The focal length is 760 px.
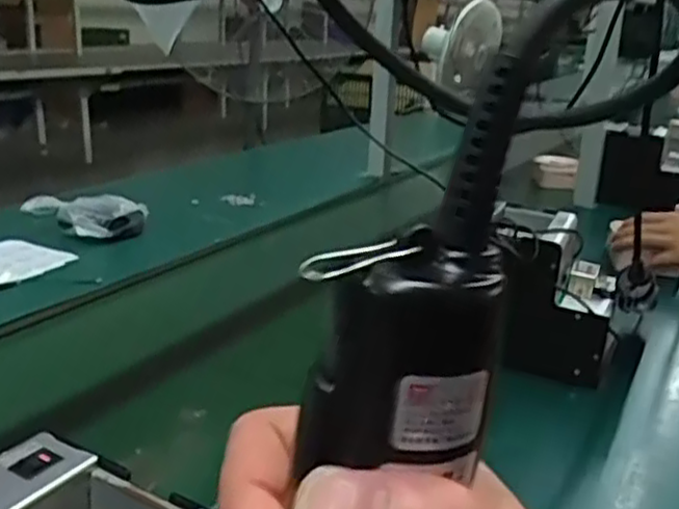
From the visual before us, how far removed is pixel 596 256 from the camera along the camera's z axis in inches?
53.30

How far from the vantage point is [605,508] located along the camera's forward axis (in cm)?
61.6

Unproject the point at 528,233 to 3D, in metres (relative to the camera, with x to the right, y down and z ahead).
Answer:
(0.189, -0.021, 0.760)

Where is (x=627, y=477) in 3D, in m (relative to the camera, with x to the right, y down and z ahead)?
(0.243, 0.188, 0.639)

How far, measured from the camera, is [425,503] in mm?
147

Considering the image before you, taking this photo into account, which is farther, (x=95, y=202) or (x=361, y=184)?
(x=361, y=184)

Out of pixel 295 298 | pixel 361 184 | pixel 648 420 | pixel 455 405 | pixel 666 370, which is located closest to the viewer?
pixel 455 405

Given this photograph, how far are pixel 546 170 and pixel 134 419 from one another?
3.982 feet

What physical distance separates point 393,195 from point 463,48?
1173 millimetres

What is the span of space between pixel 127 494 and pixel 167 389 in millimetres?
426

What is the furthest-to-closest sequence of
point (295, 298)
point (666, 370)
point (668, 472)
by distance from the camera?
point (295, 298) > point (666, 370) > point (668, 472)

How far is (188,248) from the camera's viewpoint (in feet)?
3.96

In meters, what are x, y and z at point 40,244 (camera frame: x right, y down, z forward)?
(-0.448, -0.015, 1.140)

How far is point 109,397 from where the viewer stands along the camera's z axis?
74.4 centimetres

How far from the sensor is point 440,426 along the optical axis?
155 millimetres

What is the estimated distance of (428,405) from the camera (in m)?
0.15

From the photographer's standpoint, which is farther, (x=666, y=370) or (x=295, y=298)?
(x=295, y=298)

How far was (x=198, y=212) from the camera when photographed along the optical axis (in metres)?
1.31

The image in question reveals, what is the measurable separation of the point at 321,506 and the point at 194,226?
1.14m

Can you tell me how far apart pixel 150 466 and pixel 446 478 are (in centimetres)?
52.3

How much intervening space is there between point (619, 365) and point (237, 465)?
0.72 metres

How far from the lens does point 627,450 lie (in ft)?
2.19

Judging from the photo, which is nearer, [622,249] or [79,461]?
[79,461]
